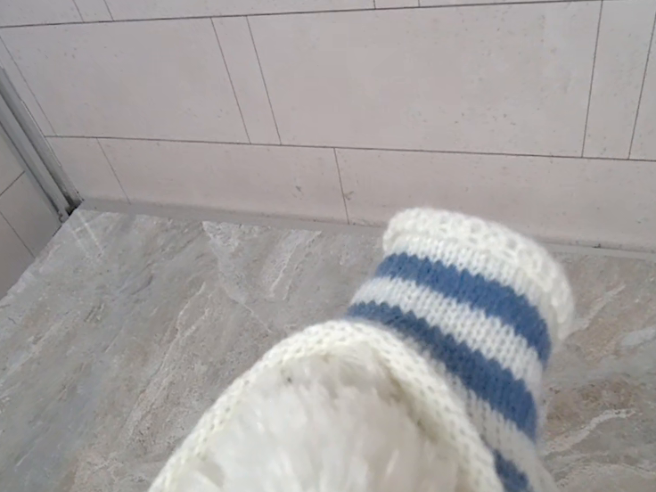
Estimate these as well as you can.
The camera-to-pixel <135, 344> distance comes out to 59.9 cm.
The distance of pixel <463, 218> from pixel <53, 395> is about 54.4 cm.
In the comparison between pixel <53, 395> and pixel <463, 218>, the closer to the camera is pixel <463, 218>.
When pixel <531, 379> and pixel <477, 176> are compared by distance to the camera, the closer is pixel <531, 379>.
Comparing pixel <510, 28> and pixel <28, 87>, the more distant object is pixel <28, 87>.
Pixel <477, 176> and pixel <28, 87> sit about 52.4 cm from each other.
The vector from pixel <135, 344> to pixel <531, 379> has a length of 53.4 cm.
